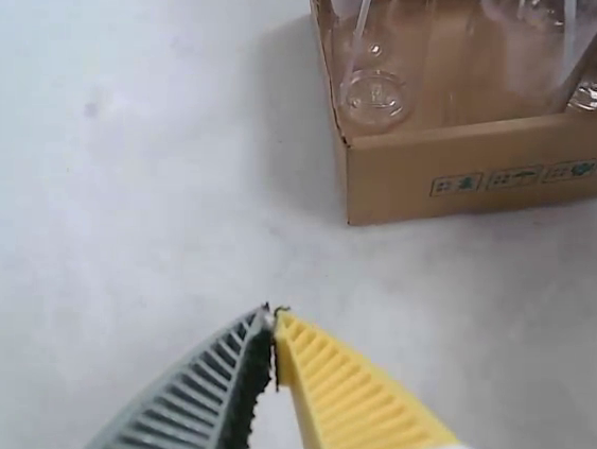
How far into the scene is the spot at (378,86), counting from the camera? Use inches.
11.6
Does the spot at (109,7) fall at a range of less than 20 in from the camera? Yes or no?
yes
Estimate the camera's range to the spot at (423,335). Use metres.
0.216
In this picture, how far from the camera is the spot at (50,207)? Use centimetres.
27.3
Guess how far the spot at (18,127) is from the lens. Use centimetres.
30.8
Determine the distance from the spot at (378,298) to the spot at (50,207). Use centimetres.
18.9
